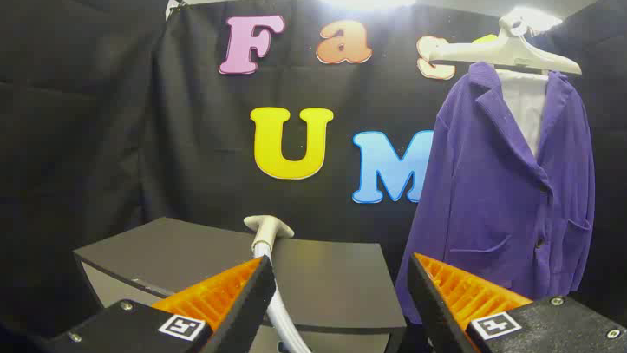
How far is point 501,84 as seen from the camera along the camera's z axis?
17.10 inches

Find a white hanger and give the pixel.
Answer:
(510,48)

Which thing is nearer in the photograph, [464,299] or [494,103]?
[464,299]

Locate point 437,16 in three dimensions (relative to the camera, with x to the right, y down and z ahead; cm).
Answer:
(55.9, -82.1, 100.8)

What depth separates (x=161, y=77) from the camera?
99.0 centimetres

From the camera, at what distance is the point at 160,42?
3.255 feet

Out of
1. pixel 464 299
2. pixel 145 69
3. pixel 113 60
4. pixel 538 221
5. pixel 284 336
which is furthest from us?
pixel 145 69

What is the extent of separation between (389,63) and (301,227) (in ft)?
2.651

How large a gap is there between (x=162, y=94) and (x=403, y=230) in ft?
3.695

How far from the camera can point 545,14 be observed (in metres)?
1.821

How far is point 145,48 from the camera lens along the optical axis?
36.50 inches

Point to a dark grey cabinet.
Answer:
(323, 284)

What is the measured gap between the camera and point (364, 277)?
0.444 m

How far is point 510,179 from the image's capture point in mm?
423

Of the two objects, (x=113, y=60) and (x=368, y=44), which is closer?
(x=113, y=60)

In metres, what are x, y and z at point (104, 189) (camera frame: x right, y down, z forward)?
(-0.758, 0.087, 0.828)

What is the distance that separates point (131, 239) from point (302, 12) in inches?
44.92

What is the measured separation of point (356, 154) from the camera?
3.399ft

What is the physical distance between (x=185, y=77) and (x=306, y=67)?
0.507 meters

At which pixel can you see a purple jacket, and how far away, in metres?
[507,179], 0.424 metres
